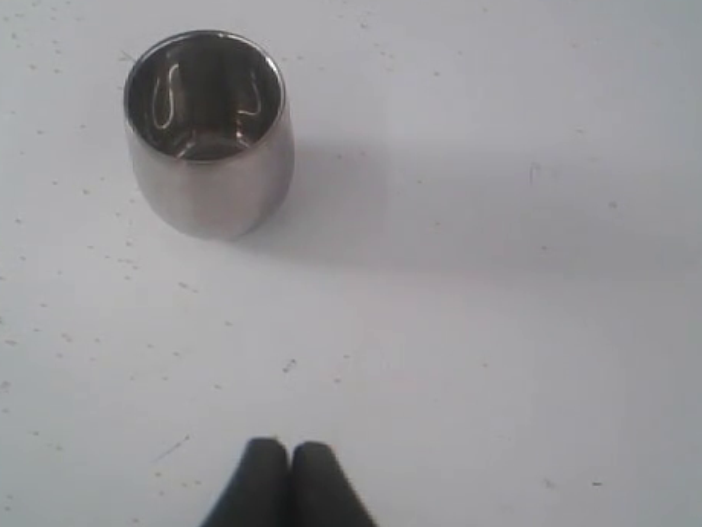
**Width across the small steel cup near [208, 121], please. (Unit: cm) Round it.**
roughly 7 centimeters

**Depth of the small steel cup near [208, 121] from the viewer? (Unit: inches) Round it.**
roughly 14 inches

